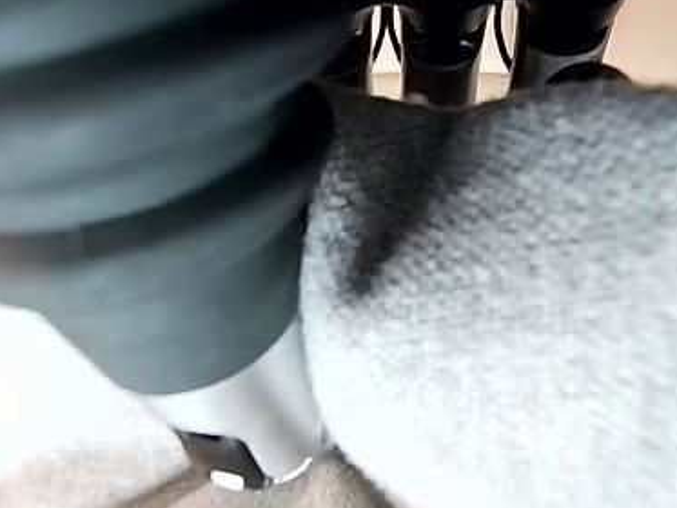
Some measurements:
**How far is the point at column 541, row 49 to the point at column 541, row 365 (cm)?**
About 7.4 cm apart.

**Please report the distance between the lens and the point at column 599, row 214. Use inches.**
Close to 2.4 in.

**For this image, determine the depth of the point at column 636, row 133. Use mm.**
I'd say 60 mm.

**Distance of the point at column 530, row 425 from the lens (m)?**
I'd estimate 0.067 m.

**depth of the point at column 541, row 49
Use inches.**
The camera is 4.3 in from the point at column 541, row 49.

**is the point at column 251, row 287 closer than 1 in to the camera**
No

